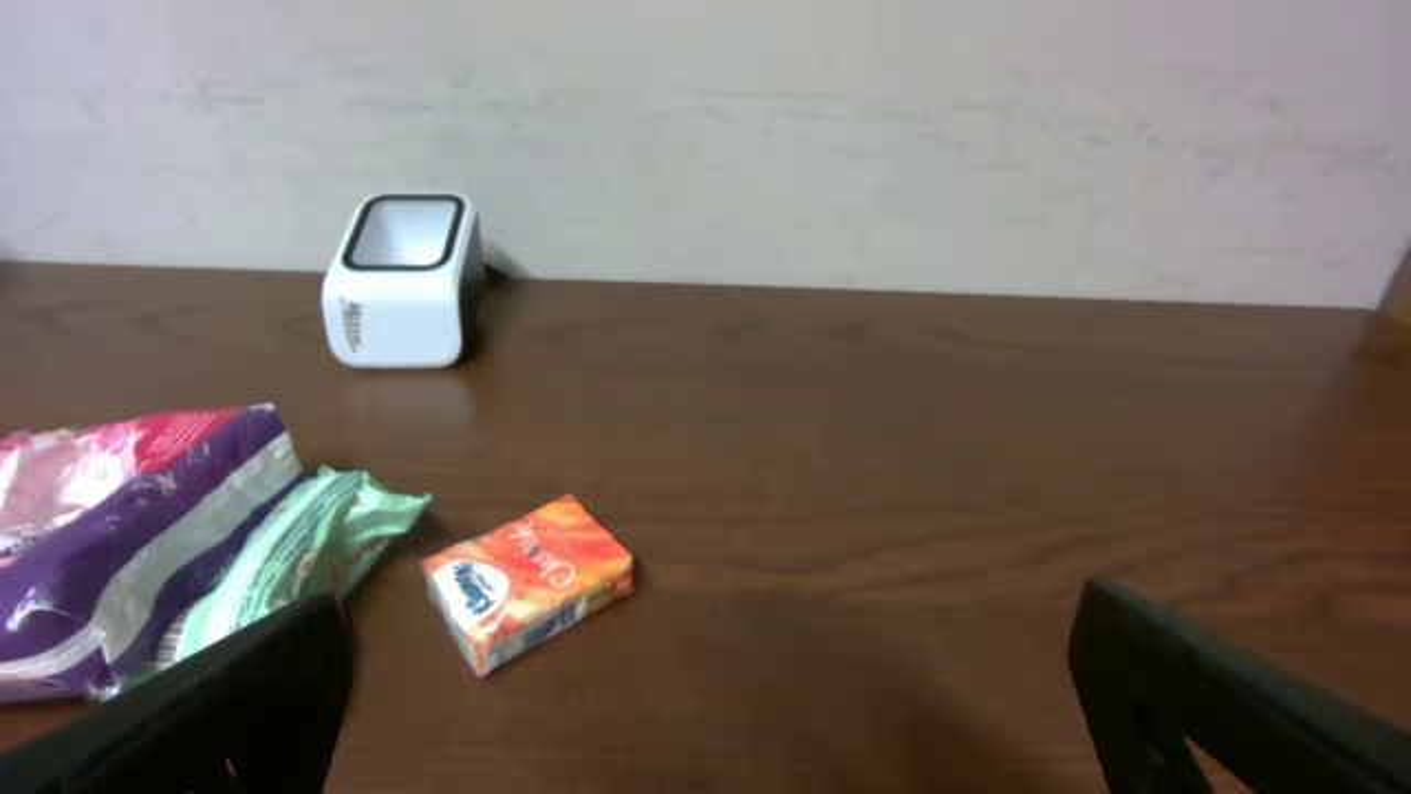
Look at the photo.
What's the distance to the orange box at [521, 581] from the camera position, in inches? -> Approx. 11 in.
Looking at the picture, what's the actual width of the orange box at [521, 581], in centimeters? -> Approx. 7 cm.
